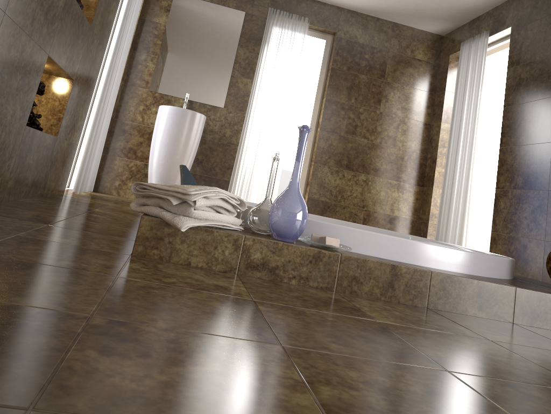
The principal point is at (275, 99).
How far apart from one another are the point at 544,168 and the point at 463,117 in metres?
1.19

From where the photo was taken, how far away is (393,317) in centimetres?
130

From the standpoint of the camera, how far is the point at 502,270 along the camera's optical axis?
1.96 meters

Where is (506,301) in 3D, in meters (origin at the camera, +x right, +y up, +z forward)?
(0.82, -0.71, 1.65)

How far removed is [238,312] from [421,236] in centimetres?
433

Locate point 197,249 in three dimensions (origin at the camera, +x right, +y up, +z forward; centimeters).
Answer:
(-25, -47, 147)

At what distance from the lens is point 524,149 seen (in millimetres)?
3706

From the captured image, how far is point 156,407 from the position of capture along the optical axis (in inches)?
20.4

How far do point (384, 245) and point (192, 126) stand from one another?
2.84 meters

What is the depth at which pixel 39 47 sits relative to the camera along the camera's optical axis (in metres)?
2.13

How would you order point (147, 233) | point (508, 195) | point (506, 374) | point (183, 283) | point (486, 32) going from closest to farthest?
point (506, 374)
point (183, 283)
point (147, 233)
point (508, 195)
point (486, 32)

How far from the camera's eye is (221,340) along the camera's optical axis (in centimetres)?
80

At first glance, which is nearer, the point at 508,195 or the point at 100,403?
the point at 100,403

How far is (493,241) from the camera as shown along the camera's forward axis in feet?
12.5

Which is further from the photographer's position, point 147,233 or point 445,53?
point 445,53

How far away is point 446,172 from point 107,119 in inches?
128

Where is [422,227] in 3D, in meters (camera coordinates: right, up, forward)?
(1.56, -1.35, 4.92)

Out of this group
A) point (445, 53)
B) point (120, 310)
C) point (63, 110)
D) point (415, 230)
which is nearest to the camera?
point (120, 310)

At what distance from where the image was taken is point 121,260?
133 cm

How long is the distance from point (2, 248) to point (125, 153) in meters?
3.46

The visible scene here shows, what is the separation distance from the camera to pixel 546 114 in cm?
356

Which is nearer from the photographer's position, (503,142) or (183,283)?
(183,283)

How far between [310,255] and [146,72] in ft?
11.7
